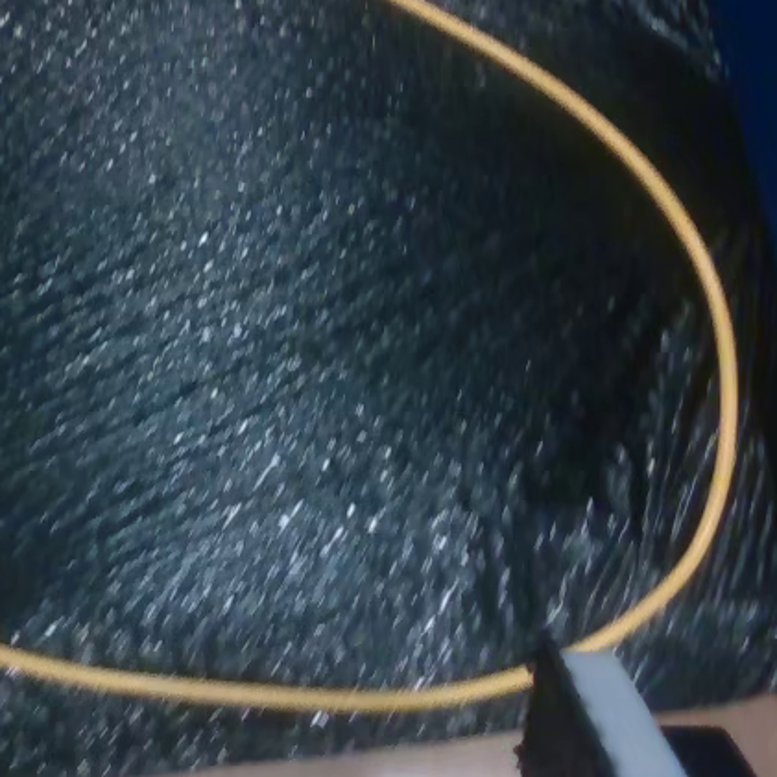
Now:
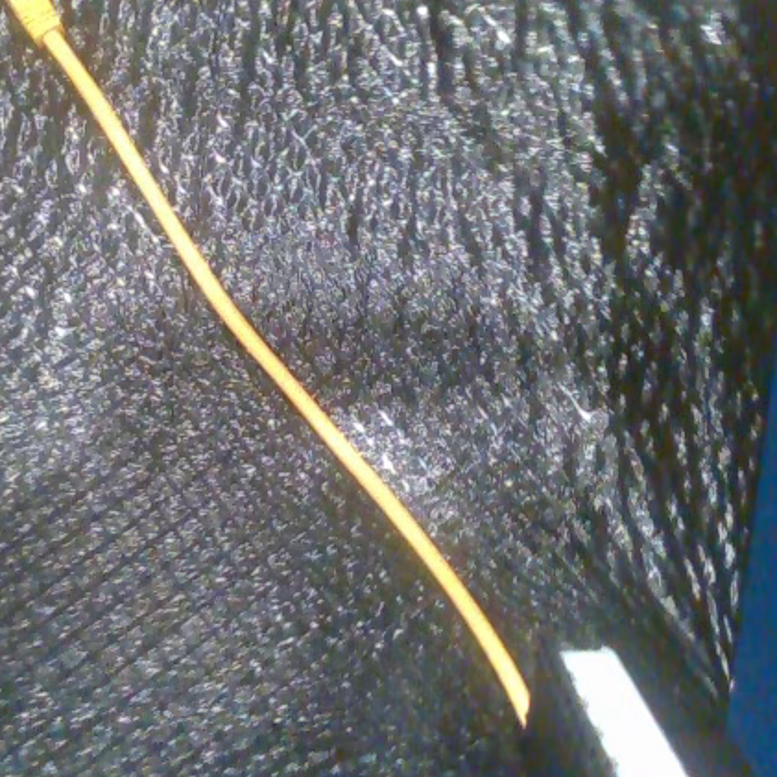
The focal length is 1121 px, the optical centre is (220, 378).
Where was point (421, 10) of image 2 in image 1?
out of view
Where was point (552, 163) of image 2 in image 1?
out of view
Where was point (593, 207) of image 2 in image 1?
out of view
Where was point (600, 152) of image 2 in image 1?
out of view
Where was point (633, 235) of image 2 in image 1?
out of view
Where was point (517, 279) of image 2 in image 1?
out of view
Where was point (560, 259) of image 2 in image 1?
out of view
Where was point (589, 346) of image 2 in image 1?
out of view
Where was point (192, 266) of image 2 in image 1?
out of view
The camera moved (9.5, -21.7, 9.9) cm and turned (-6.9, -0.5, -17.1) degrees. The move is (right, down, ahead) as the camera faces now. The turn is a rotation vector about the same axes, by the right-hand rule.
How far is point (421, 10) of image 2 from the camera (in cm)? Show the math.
Match in image 1: out of view, so can't triangulate
Depth ≈ 40.1 cm
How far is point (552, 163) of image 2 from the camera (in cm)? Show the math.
Match in image 1: out of view, so can't triangulate
Depth ≈ 39.6 cm
